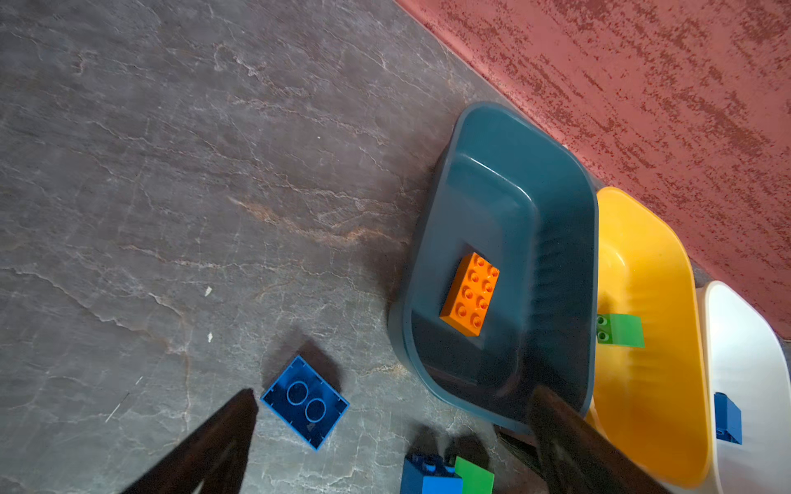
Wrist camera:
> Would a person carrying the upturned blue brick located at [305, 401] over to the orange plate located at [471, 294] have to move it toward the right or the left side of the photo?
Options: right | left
right
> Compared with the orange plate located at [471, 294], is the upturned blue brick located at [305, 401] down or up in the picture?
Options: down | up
down
